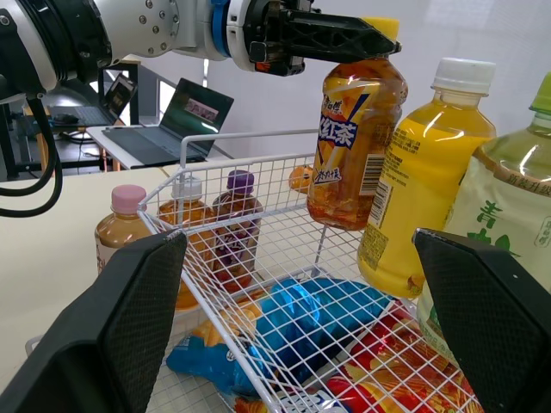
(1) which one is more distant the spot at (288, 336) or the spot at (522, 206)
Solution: The spot at (288, 336)
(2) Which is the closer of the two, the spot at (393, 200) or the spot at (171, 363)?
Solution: The spot at (393, 200)
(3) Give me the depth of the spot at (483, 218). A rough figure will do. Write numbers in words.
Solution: Seventeen centimetres
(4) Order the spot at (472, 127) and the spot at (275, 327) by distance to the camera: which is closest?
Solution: The spot at (472, 127)
